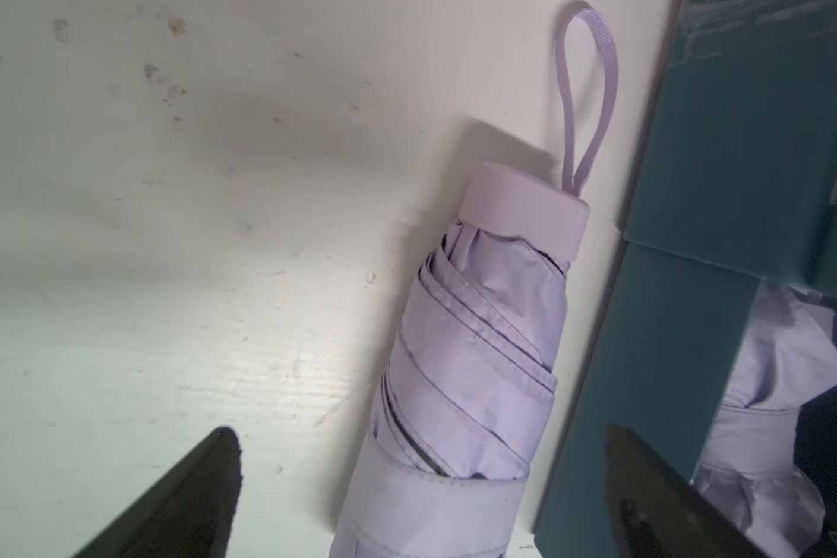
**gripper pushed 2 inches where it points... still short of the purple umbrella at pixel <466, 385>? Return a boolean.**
false

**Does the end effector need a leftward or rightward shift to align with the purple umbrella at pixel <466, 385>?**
right

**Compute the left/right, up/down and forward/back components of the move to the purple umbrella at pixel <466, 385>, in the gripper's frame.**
right by 0.5 inches / down by 0.9 inches / forward by 1.5 inches

